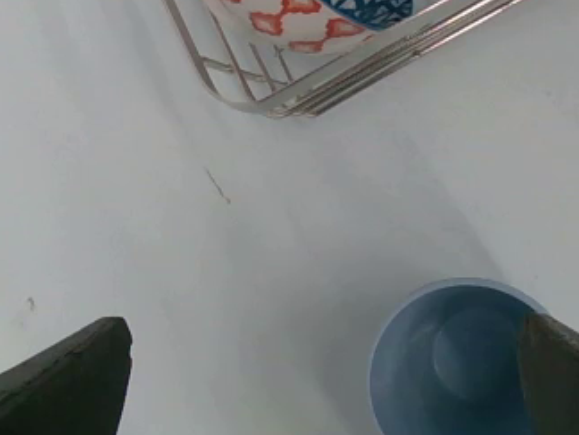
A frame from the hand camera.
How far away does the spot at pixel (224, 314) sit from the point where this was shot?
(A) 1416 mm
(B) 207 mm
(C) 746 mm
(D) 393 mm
D
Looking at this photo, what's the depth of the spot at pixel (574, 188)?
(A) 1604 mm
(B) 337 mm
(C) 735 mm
B
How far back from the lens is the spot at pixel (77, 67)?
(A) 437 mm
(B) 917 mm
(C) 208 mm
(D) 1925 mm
A
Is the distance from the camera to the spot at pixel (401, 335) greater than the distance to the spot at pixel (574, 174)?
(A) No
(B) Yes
A
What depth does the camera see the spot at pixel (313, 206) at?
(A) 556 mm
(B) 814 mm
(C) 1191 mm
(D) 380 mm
D
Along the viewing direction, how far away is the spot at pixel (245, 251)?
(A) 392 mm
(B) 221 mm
A
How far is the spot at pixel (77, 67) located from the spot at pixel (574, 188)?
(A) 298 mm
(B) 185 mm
A
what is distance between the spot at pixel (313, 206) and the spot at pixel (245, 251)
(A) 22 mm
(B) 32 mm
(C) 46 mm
C
